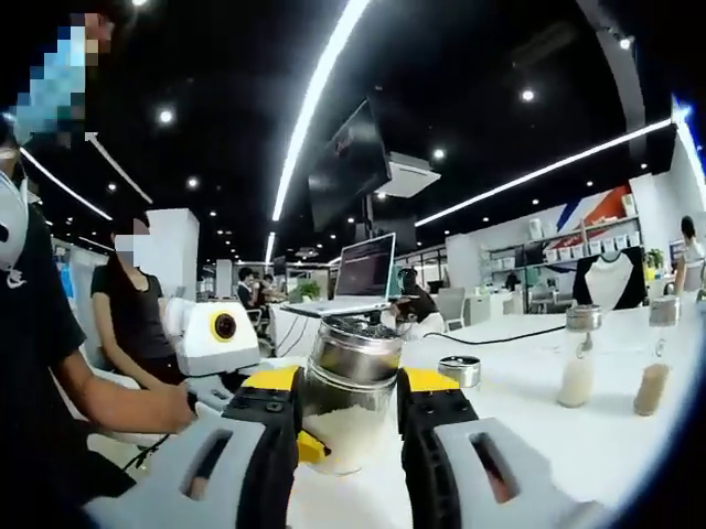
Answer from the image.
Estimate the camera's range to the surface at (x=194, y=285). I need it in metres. Along the camera's viewing axis, the surface at (x=194, y=285) is 4.274 metres out.
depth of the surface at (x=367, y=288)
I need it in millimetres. The z-distance from the camera to the surface at (x=367, y=288) is 820 millimetres.
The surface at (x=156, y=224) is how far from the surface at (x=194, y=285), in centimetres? A straight line from the surface at (x=194, y=285) to the surface at (x=156, y=224) would be 162.2 centimetres long.
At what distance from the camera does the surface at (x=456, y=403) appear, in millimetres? Along the camera's viewing axis, the surface at (x=456, y=403) is 66 millimetres out.
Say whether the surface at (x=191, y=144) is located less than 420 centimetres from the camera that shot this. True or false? True
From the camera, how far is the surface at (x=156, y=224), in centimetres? Seen from the camera, the surface at (x=156, y=224) lies at a depth of 335.5 centimetres.
